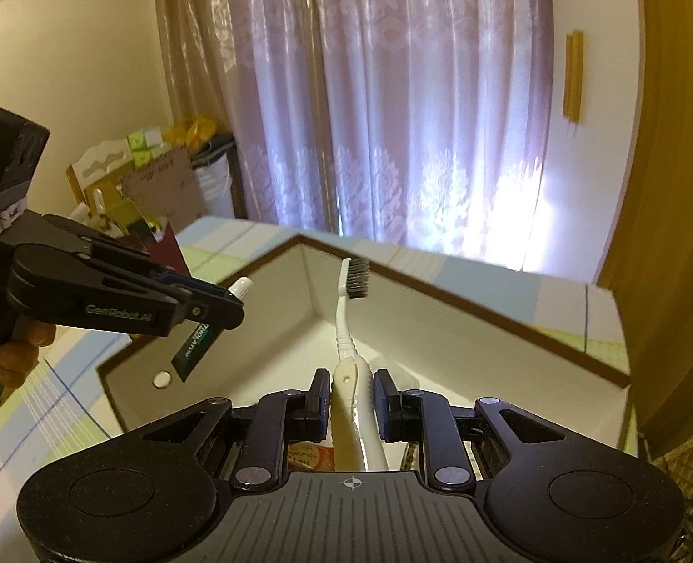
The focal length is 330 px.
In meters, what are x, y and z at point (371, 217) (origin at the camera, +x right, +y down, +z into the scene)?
(0.111, -0.287, 1.508)

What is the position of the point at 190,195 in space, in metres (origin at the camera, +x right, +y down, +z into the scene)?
(-0.664, -0.372, 1.311)

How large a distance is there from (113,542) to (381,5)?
4.613 ft

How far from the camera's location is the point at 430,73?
1.053m

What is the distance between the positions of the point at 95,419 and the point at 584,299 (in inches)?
25.97

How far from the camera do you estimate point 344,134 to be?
52.02 inches

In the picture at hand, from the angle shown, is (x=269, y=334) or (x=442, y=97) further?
(x=442, y=97)

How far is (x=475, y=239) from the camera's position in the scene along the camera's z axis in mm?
1373

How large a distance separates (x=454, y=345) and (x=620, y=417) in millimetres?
152

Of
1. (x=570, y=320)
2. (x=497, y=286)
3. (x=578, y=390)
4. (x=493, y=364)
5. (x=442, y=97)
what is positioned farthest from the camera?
(x=442, y=97)

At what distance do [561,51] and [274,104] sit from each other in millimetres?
1133

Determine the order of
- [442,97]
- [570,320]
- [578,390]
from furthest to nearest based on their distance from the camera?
[442,97] > [570,320] > [578,390]

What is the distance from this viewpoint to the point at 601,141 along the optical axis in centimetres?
41.5

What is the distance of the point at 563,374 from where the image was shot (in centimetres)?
20.6

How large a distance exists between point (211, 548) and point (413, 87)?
1.360m

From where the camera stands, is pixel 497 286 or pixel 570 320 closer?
pixel 570 320

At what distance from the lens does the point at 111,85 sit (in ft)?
4.011

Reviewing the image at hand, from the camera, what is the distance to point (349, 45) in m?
1.083

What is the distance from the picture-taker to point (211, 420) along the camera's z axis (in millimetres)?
75

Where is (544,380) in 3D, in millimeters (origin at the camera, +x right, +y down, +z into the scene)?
(152, 74, 221)

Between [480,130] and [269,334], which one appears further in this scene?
[480,130]

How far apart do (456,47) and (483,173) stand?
0.497 meters

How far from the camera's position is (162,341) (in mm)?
267
